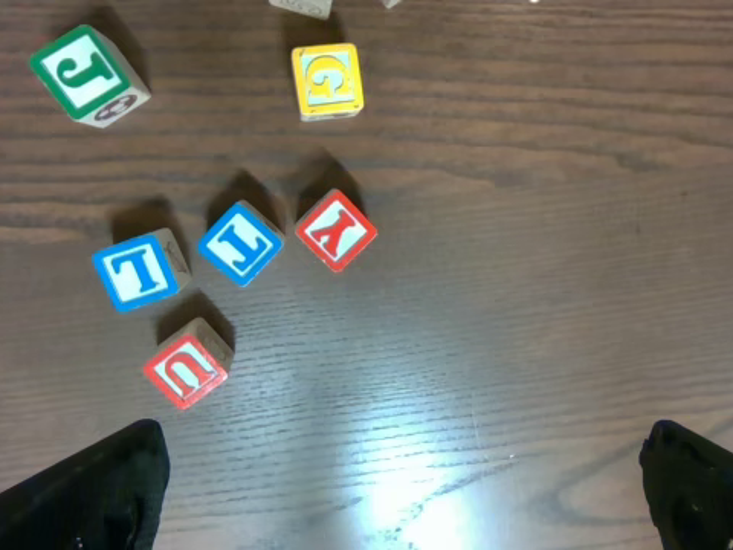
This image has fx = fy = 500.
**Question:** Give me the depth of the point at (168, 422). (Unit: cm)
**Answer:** 28.7 cm

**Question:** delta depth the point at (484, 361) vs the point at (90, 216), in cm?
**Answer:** 4.5 cm

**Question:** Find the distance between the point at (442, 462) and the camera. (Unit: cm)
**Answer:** 31.5 cm

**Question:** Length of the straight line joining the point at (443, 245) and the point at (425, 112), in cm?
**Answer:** 7.5 cm

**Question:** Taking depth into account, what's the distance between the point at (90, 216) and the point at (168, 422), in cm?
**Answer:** 11.9 cm

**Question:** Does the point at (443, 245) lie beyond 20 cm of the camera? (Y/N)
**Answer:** Y

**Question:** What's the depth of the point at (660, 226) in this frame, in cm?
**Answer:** 30.3 cm

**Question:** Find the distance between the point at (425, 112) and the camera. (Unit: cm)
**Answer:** 27.1 cm

